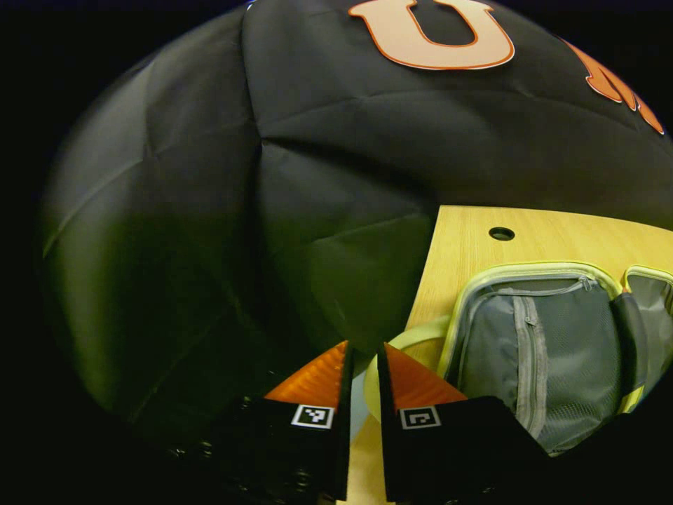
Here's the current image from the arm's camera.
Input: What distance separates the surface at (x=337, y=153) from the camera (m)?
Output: 0.48 m
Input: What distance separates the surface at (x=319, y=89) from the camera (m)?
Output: 0.37 m
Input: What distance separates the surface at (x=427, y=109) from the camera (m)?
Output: 0.34 m
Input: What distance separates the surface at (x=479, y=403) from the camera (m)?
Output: 0.06 m
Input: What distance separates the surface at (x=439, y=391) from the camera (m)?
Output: 0.08 m
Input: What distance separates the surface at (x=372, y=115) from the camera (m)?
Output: 0.40 m
